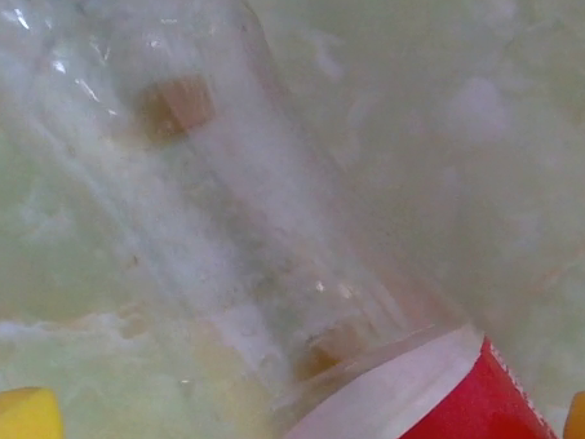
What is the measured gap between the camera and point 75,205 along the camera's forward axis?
146 mm

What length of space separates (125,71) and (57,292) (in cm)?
6.5

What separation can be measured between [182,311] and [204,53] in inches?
2.98

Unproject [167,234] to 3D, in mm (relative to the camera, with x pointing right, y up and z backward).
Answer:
(-34, -4, -139)

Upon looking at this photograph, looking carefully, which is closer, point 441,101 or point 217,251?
point 217,251

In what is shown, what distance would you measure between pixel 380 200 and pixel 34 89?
0.353 ft

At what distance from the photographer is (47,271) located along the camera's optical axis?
5.56 inches

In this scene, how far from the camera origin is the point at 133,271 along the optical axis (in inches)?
5.61

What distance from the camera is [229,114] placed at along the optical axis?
5.83 inches

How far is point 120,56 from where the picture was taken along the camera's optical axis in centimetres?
14.9

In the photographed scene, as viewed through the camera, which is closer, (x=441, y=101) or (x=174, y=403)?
(x=174, y=403)

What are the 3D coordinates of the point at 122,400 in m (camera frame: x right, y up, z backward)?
(-0.045, -0.048, -0.135)

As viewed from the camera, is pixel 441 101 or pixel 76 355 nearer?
pixel 76 355

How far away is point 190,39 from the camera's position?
5.99 inches

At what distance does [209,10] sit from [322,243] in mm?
79

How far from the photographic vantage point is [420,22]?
164mm

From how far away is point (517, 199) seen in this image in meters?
0.15

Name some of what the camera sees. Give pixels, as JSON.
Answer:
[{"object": "clear bottle", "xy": [190, 174]}]
